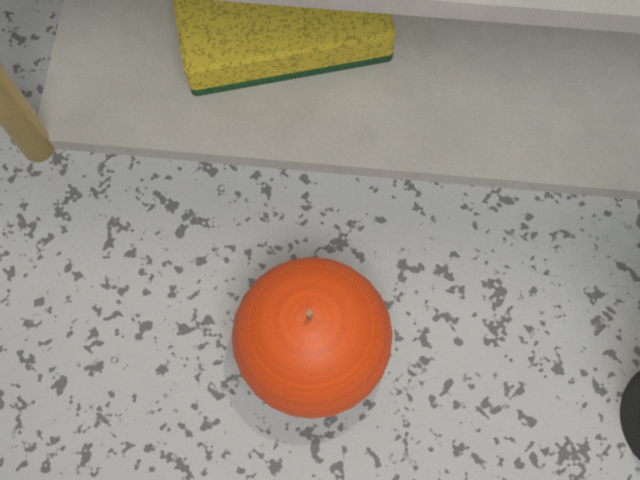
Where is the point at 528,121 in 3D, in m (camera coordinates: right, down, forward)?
(0.110, -0.063, 0.499)

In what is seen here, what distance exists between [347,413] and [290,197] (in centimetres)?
11.8

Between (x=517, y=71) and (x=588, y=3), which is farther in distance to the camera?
(x=517, y=71)

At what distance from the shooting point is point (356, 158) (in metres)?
0.494

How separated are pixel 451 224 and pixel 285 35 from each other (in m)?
0.131

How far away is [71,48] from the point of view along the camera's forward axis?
52.0 cm

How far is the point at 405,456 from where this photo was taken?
455mm

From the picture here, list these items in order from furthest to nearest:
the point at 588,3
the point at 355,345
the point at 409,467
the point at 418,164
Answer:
the point at 418,164 > the point at 409,467 > the point at 355,345 > the point at 588,3

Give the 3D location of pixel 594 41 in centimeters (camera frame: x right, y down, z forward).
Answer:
(15.0, -10.8, 51.3)

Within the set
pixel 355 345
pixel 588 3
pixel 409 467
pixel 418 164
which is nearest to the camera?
pixel 588 3

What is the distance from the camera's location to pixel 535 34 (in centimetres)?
51.6

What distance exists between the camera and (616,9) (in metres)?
0.339

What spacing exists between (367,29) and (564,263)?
0.517 feet

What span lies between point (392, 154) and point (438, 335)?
0.098 metres

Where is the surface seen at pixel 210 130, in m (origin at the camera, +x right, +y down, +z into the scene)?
(-0.058, -0.058, 0.501)

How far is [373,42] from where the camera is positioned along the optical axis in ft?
1.603

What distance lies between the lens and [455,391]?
0.464 metres

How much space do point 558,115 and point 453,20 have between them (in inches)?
3.11

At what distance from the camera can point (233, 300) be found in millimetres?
482

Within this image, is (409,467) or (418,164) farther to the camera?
(418,164)

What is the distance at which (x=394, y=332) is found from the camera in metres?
0.475

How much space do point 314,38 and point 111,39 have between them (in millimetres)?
118

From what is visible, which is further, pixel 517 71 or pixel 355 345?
pixel 517 71
